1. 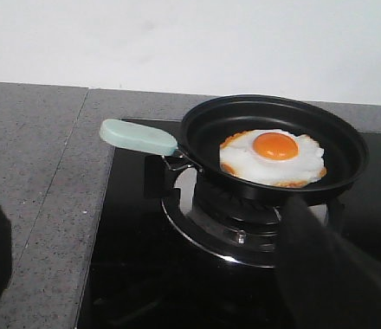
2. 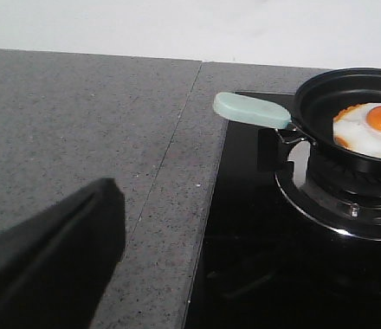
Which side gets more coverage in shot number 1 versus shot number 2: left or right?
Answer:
right
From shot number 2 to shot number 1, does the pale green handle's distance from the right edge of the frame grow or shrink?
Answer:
grow
